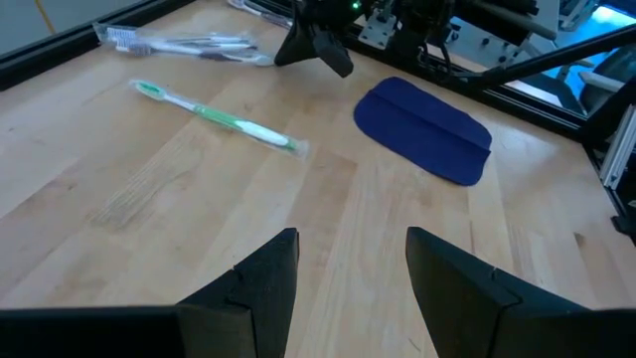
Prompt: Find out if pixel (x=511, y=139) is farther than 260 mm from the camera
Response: Yes

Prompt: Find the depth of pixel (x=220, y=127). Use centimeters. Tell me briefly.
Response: The camera sees pixel (x=220, y=127) at a depth of 35.3 cm.

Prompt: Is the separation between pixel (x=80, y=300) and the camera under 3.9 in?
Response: No

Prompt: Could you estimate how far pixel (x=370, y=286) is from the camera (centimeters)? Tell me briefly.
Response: The distance from the camera to pixel (x=370, y=286) is 27.3 cm.

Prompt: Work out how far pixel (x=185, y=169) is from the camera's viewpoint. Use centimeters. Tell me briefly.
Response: The range from the camera to pixel (x=185, y=169) is 30.3 cm.

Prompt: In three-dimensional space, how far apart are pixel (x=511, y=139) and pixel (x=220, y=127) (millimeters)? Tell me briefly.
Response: In the real scene, pixel (x=511, y=139) and pixel (x=220, y=127) are separated by 445 mm, point to point.

